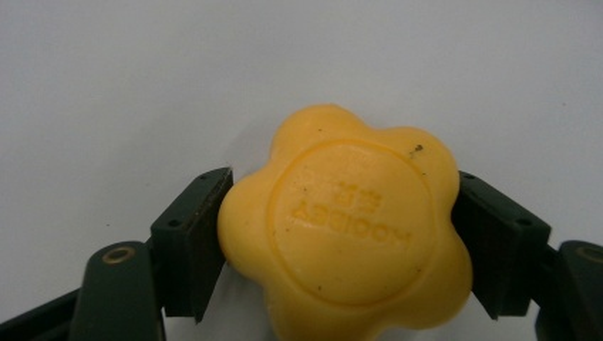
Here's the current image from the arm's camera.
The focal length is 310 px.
The surface at (202, 149) has a depth from the camera of 0.112 meters.
The surface at (312, 260) has a depth from the camera of 0.070 meters.
The yellow flower-shaped soap bar seen at (342, 228) has a depth from the camera of 0.072 meters.
The surface at (462, 131) has a depth from the camera of 0.115 meters.
